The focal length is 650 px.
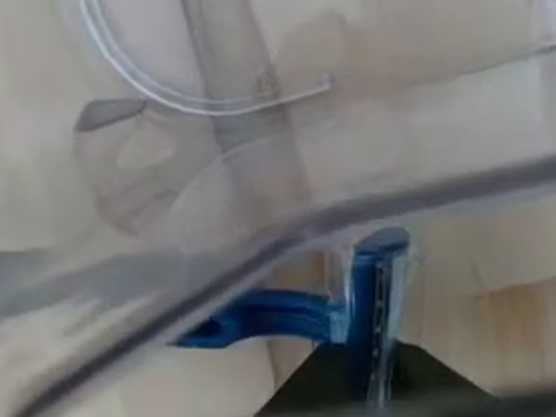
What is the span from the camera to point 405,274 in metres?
0.12

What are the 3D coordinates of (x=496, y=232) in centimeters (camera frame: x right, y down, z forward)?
(3.9, 0.4, 11.3)

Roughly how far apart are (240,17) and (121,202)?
4.1 cm

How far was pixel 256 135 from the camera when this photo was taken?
0.12 metres

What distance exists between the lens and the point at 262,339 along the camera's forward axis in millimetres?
125

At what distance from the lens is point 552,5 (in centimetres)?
10.5

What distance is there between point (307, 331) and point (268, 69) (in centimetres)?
4.7

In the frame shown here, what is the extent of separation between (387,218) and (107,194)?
54 millimetres

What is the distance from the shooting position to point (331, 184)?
0.12m

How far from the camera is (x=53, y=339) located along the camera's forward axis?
0.442 ft

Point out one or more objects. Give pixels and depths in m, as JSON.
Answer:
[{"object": "blue razor", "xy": [266, 317], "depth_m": 0.119}]

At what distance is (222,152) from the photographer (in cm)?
12.1

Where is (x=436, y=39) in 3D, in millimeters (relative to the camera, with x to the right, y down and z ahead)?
(26, -28, 110)

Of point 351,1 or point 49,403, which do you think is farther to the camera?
point 49,403

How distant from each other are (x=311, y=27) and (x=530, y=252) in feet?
0.18

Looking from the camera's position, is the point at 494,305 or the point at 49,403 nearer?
the point at 494,305

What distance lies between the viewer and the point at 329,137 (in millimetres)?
116
